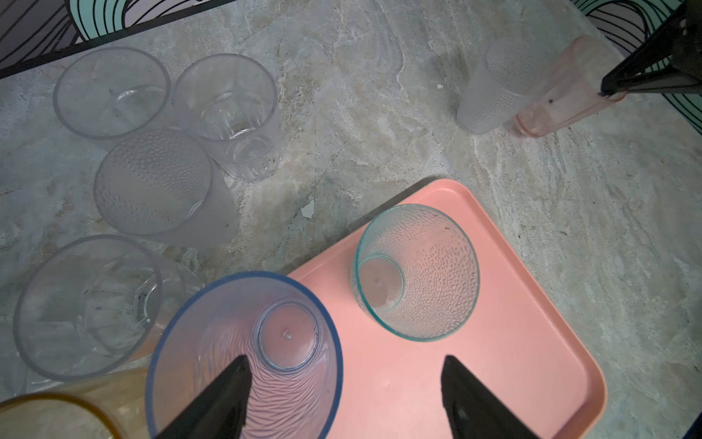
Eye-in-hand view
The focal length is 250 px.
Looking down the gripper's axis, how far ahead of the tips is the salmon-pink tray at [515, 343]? 11.6 cm
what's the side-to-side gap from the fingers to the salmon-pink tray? right 17.9 cm
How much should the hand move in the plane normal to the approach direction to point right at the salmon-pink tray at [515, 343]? right 17.9 cm, down 13.5 cm
